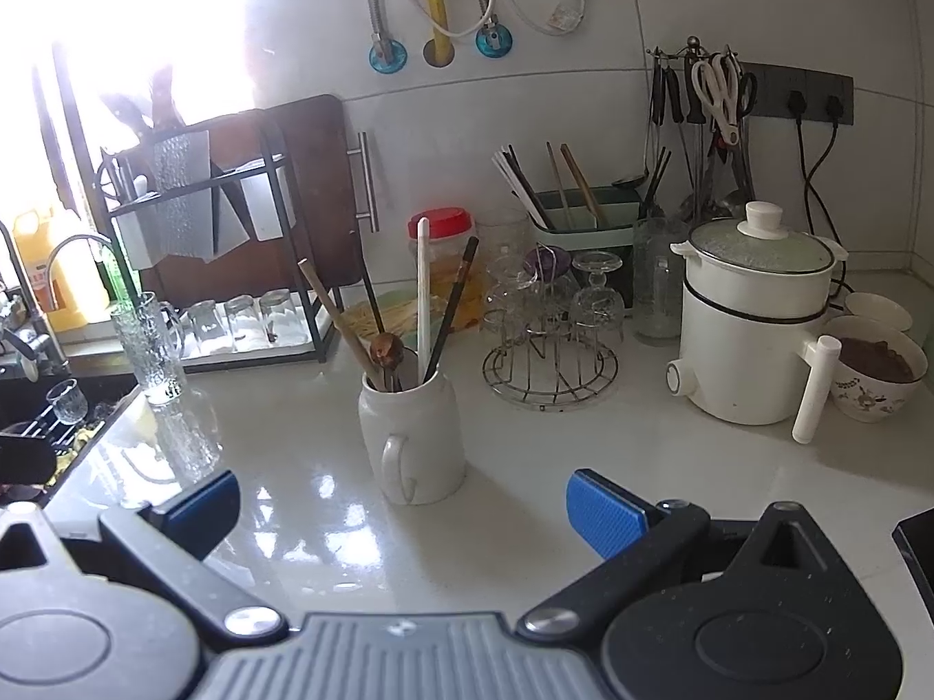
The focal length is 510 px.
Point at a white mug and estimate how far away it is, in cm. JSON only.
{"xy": [413, 427], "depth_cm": 42.5}
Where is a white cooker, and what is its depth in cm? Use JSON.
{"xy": [757, 359], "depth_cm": 41.7}
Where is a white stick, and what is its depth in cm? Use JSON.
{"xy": [424, 344], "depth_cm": 45.6}
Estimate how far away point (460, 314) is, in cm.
75.9
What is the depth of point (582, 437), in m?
0.511
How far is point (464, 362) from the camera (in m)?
0.687
